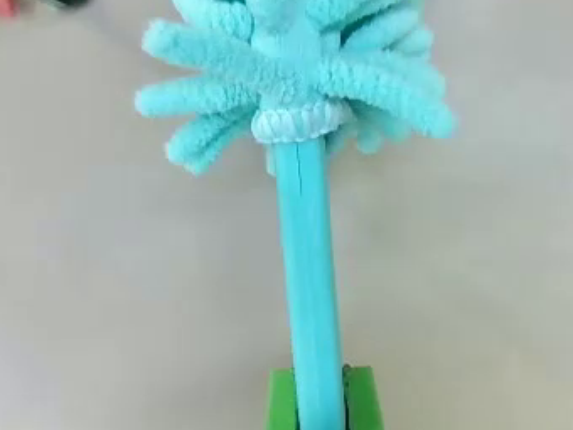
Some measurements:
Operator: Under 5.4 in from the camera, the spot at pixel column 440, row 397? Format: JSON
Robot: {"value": false}
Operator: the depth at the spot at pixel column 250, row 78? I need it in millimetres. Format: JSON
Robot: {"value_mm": 102}
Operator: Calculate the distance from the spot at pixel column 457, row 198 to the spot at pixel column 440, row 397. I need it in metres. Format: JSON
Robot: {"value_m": 0.084}
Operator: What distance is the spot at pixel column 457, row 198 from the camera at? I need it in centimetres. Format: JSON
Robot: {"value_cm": 24.1}
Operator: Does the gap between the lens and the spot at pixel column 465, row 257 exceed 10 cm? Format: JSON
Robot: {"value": true}
